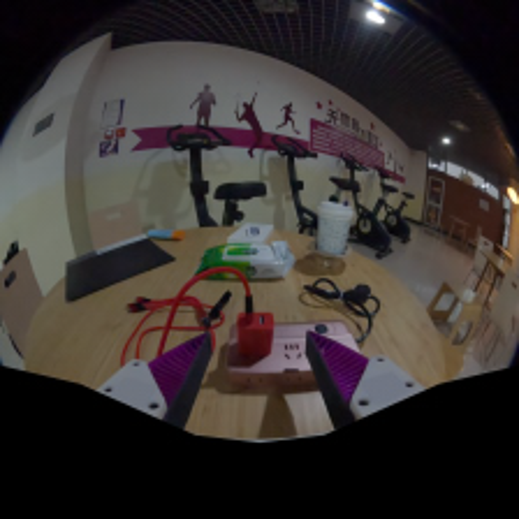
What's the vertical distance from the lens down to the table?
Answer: About 21.8 cm
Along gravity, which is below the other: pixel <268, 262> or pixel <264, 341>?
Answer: Pixel <268, 262>
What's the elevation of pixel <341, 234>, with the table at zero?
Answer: About 8.9 cm
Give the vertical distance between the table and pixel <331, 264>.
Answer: About 1.6 cm
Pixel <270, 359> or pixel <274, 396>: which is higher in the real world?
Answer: Pixel <270, 359>
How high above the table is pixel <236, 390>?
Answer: About 0.0 cm
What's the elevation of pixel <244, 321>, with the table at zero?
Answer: About 7.6 cm
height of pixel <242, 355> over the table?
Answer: About 3.3 cm
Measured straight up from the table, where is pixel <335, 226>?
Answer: About 10.8 cm
